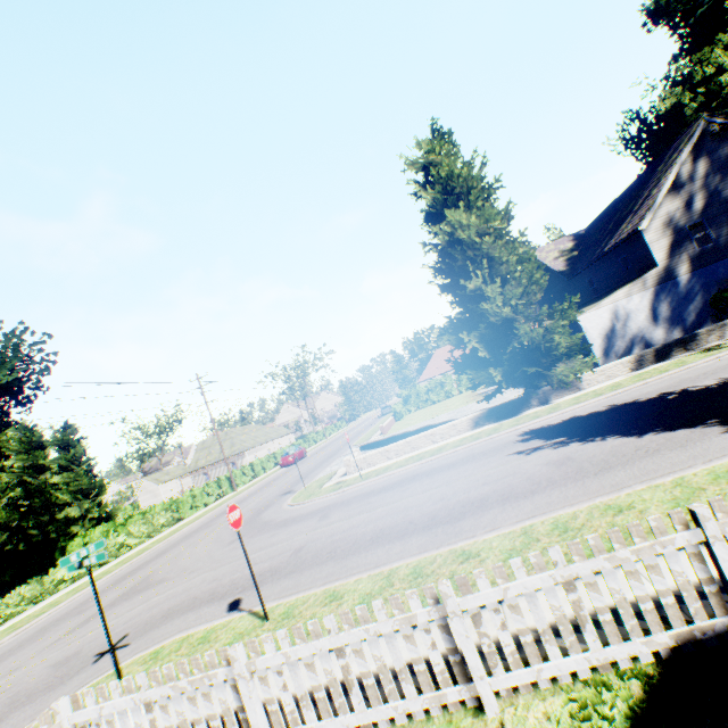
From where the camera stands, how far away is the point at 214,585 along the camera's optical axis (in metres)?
10.6

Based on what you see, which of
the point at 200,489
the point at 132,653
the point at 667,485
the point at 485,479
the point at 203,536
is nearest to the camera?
the point at 667,485

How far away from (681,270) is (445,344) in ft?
176

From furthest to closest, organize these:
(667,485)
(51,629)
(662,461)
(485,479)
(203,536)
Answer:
(203,536) → (51,629) → (485,479) → (662,461) → (667,485)

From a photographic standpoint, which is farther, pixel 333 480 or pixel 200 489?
pixel 200 489

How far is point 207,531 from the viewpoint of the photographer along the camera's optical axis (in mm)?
19703

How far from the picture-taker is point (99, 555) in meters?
7.23

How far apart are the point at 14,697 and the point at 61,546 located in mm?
29825

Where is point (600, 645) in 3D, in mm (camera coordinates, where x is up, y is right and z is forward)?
(-2730, 2289, 3529)

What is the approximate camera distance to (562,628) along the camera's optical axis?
3.59 m

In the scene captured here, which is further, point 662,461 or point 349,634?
point 662,461

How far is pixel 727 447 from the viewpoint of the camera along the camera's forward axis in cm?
704

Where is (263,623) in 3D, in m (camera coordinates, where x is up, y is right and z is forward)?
(-5.01, -1.94, 7.01)

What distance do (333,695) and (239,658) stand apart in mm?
1114

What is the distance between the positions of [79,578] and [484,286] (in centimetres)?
2681

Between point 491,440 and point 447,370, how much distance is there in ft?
157

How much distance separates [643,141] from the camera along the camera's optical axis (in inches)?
1120

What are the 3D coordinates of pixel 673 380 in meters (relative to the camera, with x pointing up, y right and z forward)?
(-0.61, 11.40, 13.38)

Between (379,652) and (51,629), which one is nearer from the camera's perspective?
(379,652)

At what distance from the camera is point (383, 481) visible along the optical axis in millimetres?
15375

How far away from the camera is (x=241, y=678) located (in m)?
4.05

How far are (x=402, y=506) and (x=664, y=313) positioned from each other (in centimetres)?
1958

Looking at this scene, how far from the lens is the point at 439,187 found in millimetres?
19547
